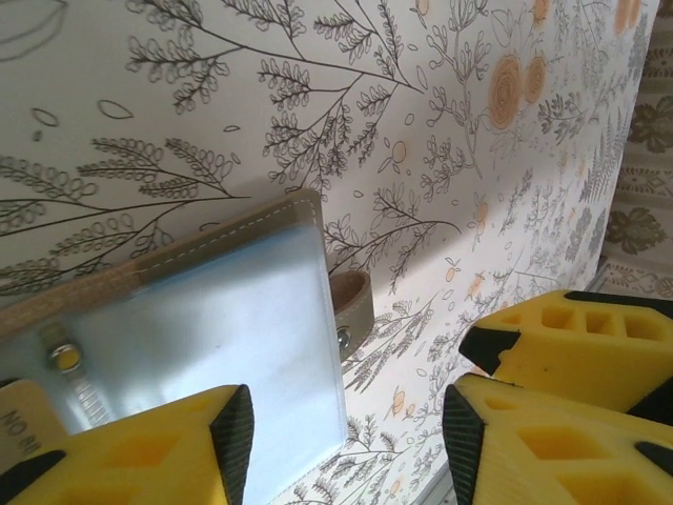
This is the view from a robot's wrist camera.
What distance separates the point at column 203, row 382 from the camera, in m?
~0.111 meters
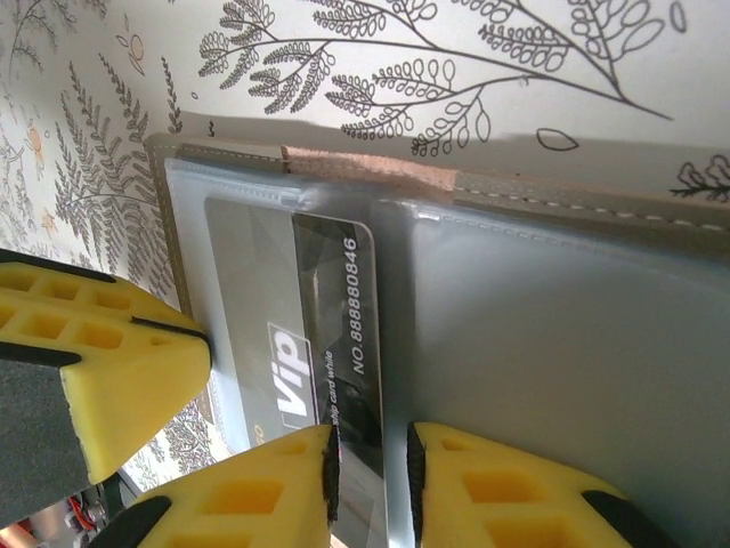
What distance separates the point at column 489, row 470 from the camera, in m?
~0.070 meters
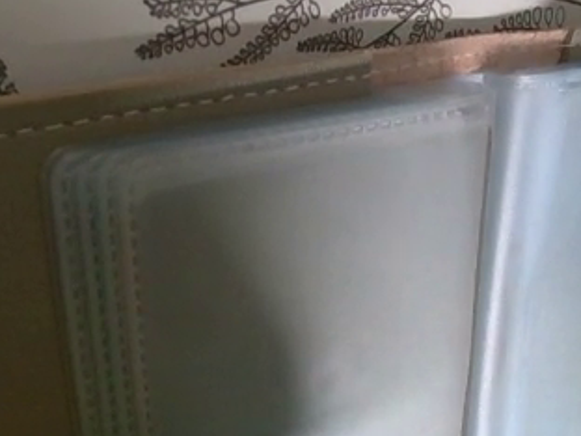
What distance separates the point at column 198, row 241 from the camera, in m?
~0.085 meters
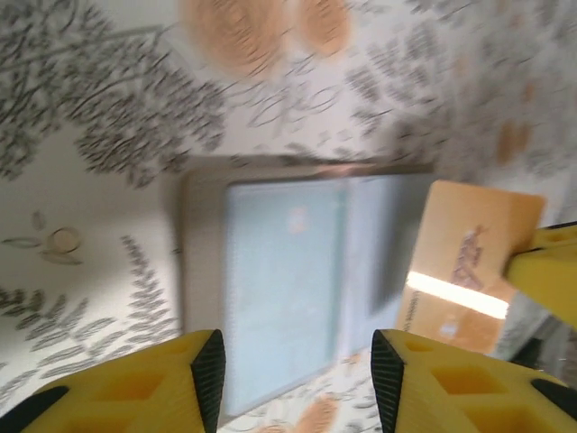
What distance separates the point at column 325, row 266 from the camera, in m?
~0.158 meters
